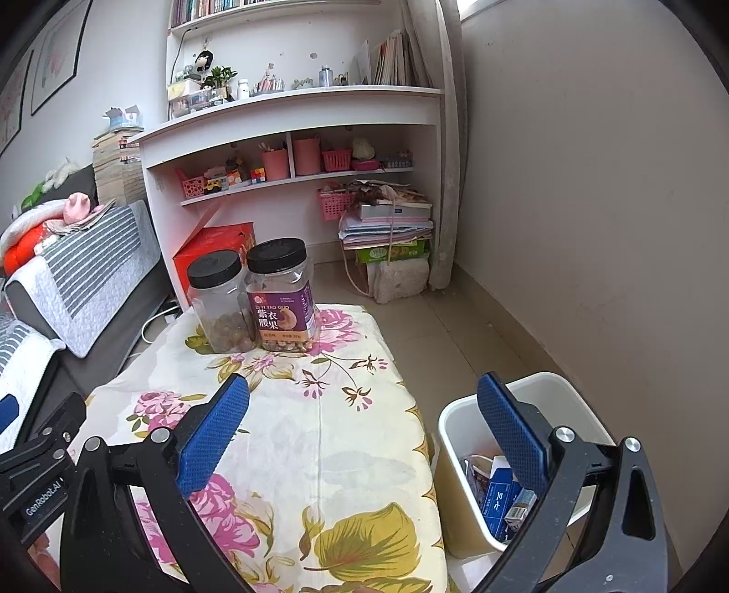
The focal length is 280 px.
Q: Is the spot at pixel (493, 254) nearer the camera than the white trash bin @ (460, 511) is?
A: no
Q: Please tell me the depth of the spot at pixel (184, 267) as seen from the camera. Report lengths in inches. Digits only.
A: 34.4
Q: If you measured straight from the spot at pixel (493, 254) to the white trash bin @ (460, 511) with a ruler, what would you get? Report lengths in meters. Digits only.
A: 0.790
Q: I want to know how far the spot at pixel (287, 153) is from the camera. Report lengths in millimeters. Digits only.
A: 956
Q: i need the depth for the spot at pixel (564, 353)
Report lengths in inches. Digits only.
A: 22.4
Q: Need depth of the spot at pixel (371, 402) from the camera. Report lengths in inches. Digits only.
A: 14.3
